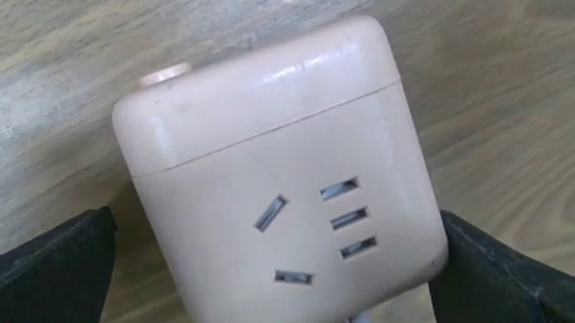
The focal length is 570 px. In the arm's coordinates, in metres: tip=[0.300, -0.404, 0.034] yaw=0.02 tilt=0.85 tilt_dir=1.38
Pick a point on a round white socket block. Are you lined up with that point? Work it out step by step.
Round white socket block: pixel (275, 159)
Going straight down, the gripper lands at: (267, 221)
Gap right in the image ≈ -0.007 m
Gap up in the image ≈ 0.019 m
Image right, in the arm's axes = (cos(yaw), sin(yaw)) = (cos(0.02), sin(0.02)) = (1.000, 0.020)
Image up, in the arm's axes = (-sin(yaw), cos(yaw)) = (-0.020, 1.000)
Move = gap right × image right + gap up × image up = -0.007 × (1.000, 0.020) + 0.019 × (-0.020, 1.000) = (-0.007, 0.019) m
Goal = tip + move = (0.300, -0.404) + (-0.007, 0.019) = (0.293, -0.385) m
Length of the move = √((-0.007)² + 0.019²) = 0.02025 m
Lined up (within 0.02 m)? 0.02025 ≥ 0.02, so no
